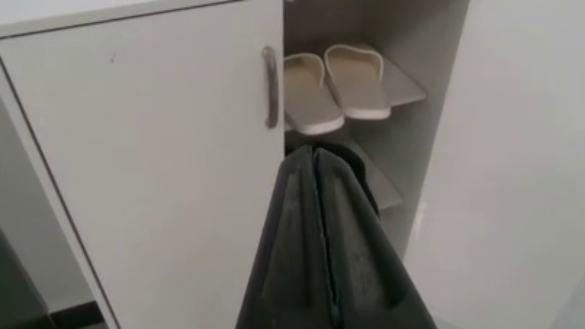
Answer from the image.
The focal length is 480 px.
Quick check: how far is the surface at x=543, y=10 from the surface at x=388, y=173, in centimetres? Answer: 37.6 centimetres.
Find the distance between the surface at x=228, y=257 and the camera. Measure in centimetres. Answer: 69.2 centimetres.
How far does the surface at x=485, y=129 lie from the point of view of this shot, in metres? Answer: 0.709 metres.
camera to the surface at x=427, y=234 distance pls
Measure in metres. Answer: 0.854 metres.
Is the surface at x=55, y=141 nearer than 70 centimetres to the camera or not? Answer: Yep.
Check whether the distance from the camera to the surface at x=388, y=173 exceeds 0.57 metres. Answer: Yep.
